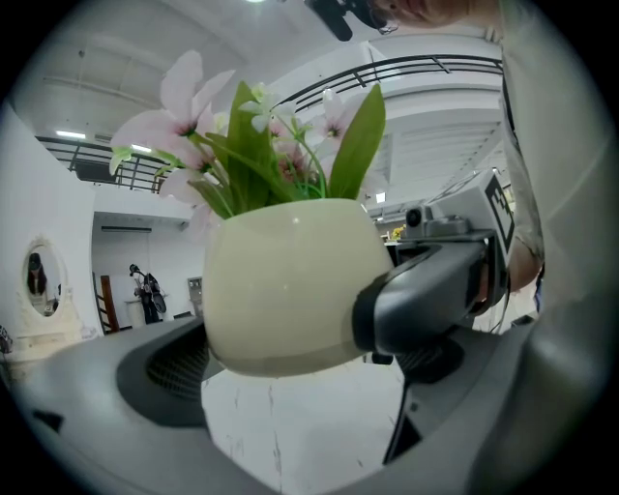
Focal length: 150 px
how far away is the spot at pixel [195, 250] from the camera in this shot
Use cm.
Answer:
It's about 365.0cm away.
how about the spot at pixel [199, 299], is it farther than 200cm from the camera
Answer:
Yes
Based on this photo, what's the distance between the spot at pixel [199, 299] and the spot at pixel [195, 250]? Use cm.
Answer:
Straight line: 140.3cm.
